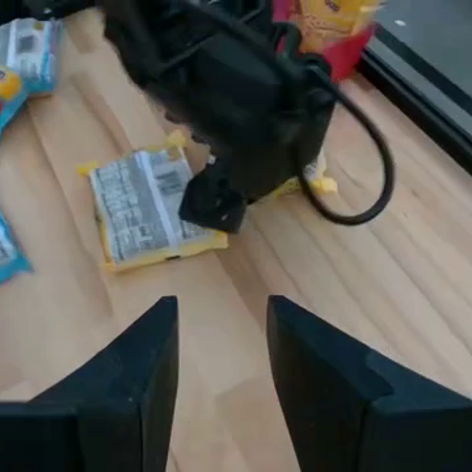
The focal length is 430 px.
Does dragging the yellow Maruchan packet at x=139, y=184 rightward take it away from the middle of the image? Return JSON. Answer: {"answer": "no"}
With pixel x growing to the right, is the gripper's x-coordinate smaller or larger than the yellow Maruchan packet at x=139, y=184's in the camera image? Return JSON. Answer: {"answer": "larger"}
